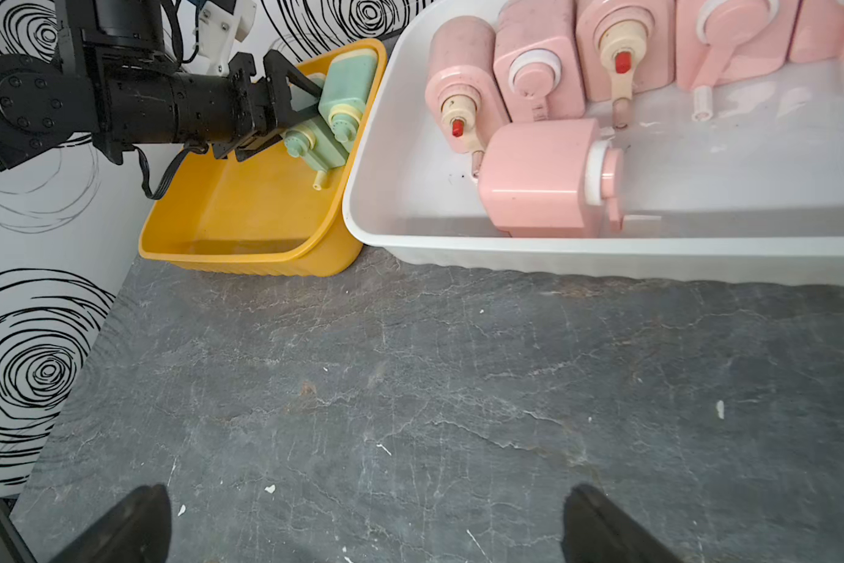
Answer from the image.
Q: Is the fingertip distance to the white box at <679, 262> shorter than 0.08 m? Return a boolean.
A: False
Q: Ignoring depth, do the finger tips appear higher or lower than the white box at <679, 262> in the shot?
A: Lower
